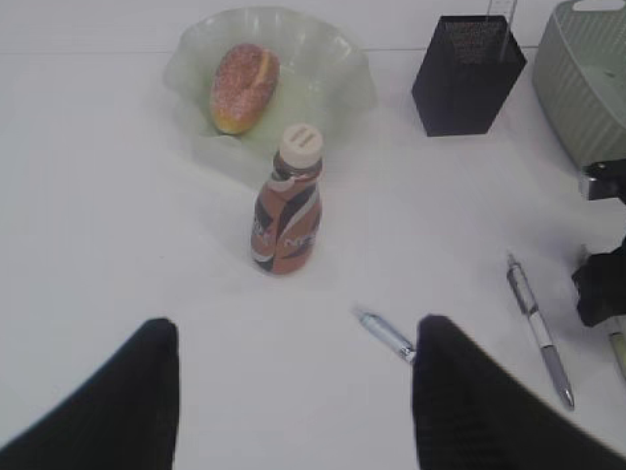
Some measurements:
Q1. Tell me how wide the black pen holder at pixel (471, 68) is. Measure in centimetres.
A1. 9.3 centimetres

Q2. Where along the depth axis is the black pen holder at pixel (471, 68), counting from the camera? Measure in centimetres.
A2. 63.5 centimetres

